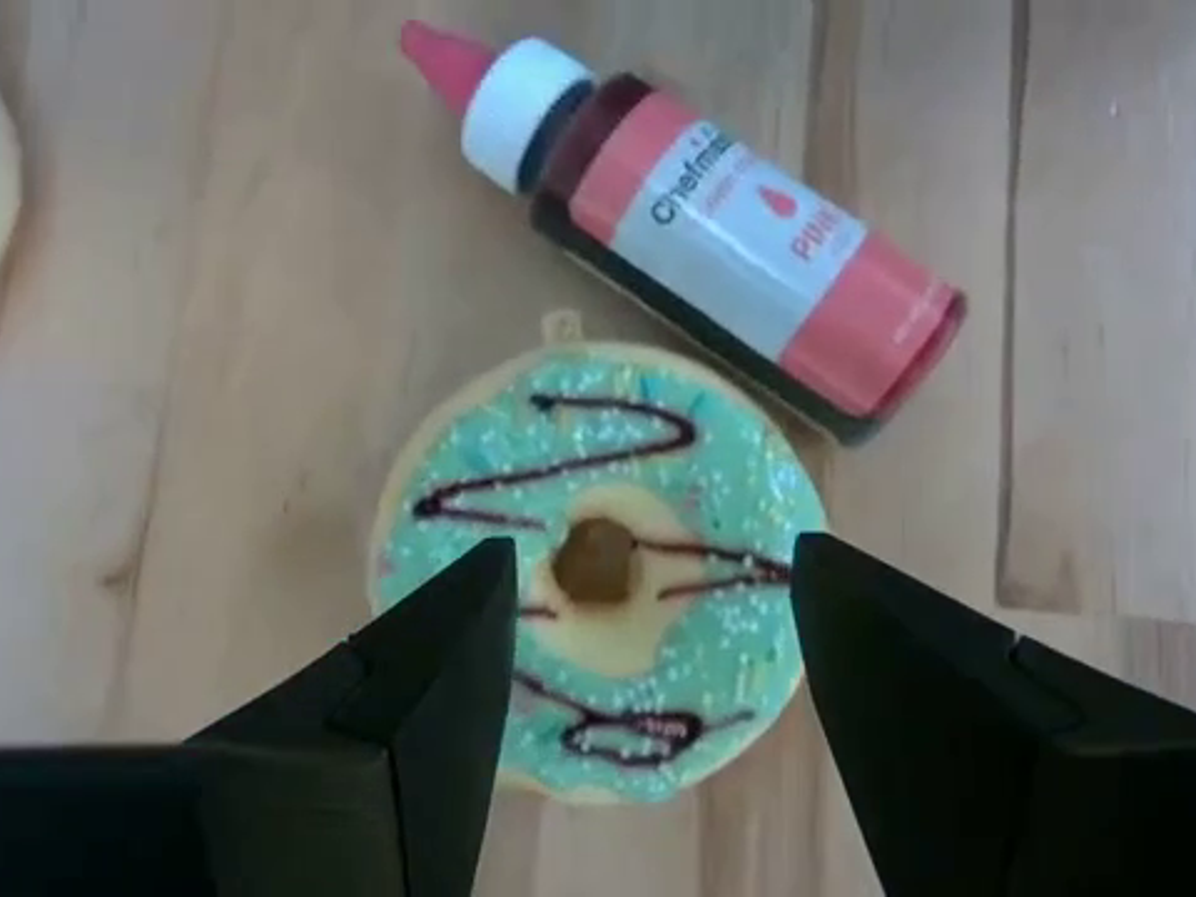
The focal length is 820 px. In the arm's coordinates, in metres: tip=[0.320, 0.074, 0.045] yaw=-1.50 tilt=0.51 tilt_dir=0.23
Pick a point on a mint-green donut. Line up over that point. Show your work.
Mint-green donut: at (599, 579)
Spot straight below the gripper: (675, 578)
Gap right in the picture ≈ -0.013 m
Gap up in the picture ≈ 0.000 m
Picture right, in the arm's axes = (cos(yaw), sin(yaw)) = (cos(-1.50), sin(-1.50)) = (0.071, -0.997)
Picture up, in the arm's axes = (-sin(yaw), cos(yaw)) = (0.997, 0.071)
Move = gap right × picture right + gap up × picture up = -0.013 × (0.071, -0.997) + 0.000 × (0.997, 0.071) = (-0.001, 0.013) m
Target = tip + move = (0.320, 0.074) + (-0.001, 0.013) = (0.319, 0.087) m
Length of the move = √((-0.001)² + 0.013²) = 0.013 m
Already lined up (within 0.02 m)? 0.013 < 0.02, so yes
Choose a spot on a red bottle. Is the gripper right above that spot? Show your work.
Red bottle: at (726, 225)
Spot straight below the gripper: (675, 578)
Gap right in the picture ≈ 0.009 m
Gap up in the picture ≈ 0.058 m
Picture right, in the arm's axes = (cos(yaw), sin(yaw)) = (cos(-1.50), sin(-1.50)) = (0.071, -0.997)
Picture up, in the arm's axes = (-sin(yaw), cos(yaw)) = (0.997, 0.071)
Move = gap right × picture right + gap up × picture up = 0.009 × (0.071, -0.997) + 0.058 × (0.997, 0.071) = (0.058, -0.005) m
Target = tip + move = (0.320, 0.074) + (0.058, -0.005) = (0.378, 0.069) m
Length of the move = √(0.058² + (-0.005)²) = 0.058 m
Lined up (within 0.02 m)? 0.058 ≥ 0.02, so no
